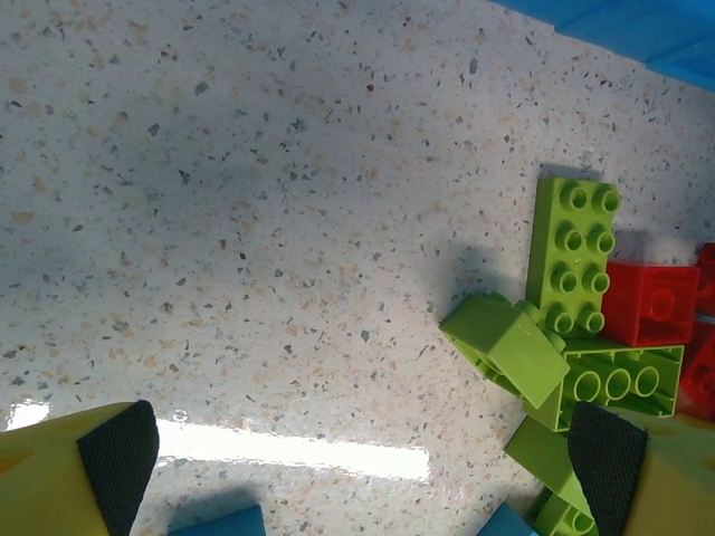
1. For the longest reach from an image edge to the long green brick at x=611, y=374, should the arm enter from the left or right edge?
left
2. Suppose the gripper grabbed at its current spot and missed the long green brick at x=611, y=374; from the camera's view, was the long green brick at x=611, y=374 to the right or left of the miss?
right
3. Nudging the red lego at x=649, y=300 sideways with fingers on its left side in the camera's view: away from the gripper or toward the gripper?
away from the gripper
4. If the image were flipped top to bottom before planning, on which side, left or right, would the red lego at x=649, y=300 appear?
right
